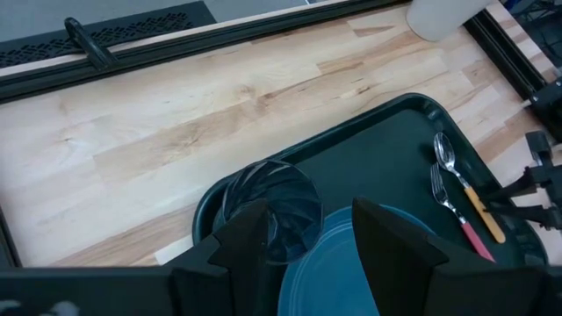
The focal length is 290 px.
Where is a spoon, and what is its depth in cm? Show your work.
Pixel: (442, 144)
Endpoints: (435, 136), (496, 241)
Size in pixels = sqrt((496 - 435)^2 + (241 - 136)^2) = 121 px
Physical size: about 18.9 cm
Distance from the camera = focal length * physical size / size in pixels = 290 * 18.9 / 121 = 45.3 cm
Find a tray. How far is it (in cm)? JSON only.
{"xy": [367, 159], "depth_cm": 43.0}
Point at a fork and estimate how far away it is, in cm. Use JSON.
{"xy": [440, 192], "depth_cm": 44.3}
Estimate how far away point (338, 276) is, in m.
0.351
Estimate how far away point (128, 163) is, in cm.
33.4
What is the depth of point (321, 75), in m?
0.464
